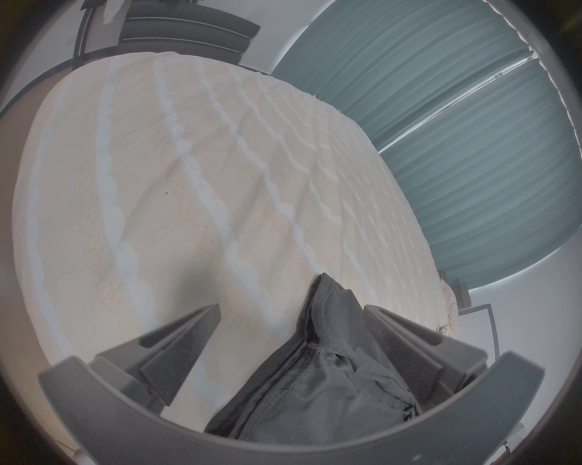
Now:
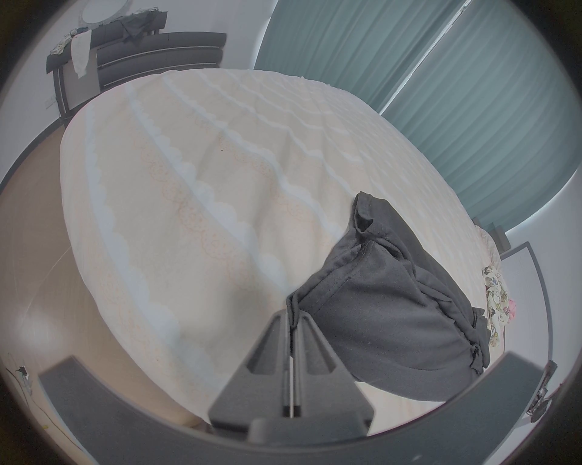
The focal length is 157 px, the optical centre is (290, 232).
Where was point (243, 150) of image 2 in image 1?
[194, 196]
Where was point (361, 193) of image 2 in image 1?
[324, 277]
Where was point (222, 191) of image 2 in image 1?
[149, 264]
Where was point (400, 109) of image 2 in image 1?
[399, 152]
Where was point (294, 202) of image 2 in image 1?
[236, 286]
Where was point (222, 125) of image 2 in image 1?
[183, 148]
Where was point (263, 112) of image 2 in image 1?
[247, 135]
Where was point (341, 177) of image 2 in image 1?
[309, 245]
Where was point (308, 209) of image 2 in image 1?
[250, 296]
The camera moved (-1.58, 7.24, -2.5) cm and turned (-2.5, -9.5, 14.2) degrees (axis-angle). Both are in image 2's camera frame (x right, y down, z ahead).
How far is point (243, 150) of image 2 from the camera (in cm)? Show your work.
Same point in image 1: (194, 196)
Lens distortion: too large to triangulate
Depth by eye ≈ 15.6 cm
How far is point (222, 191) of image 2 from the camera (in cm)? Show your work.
Same point in image 1: (149, 264)
Lens distortion: too large to triangulate
Depth by eye ≈ 12.3 cm
